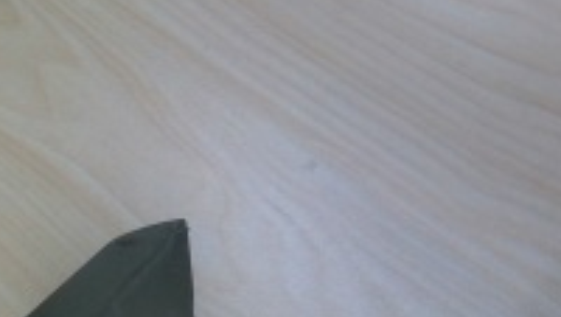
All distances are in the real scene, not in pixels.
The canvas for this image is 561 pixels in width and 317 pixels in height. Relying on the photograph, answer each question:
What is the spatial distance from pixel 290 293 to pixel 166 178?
0.061 m

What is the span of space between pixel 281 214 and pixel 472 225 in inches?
2.37

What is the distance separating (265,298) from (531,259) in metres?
0.080

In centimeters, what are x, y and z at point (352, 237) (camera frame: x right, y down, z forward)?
(2.2, 2.4, 18.7)

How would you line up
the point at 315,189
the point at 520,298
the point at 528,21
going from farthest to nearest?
1. the point at 528,21
2. the point at 315,189
3. the point at 520,298

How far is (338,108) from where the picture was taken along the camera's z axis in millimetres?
215

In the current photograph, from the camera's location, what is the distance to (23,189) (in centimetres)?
22.3

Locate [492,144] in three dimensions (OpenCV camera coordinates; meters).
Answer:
(0.070, -0.005, 0.195)

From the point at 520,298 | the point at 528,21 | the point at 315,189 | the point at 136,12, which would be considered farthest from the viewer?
the point at 136,12

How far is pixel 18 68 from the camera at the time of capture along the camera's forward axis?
256mm

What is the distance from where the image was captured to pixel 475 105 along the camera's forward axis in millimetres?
205

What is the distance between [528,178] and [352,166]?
0.057 meters

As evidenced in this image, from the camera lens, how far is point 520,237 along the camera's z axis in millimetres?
175

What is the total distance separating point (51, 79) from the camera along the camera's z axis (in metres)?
0.249

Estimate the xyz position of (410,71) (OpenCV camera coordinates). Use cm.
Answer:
(4.7, -3.1, 21.8)

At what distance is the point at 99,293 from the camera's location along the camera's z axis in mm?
76

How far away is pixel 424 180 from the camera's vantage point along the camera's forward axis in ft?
0.631

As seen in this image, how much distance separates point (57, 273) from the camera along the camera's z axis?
201mm

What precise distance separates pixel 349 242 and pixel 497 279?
4.6 cm

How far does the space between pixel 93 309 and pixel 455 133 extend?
153 millimetres

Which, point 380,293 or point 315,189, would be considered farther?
point 315,189

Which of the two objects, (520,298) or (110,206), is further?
(110,206)
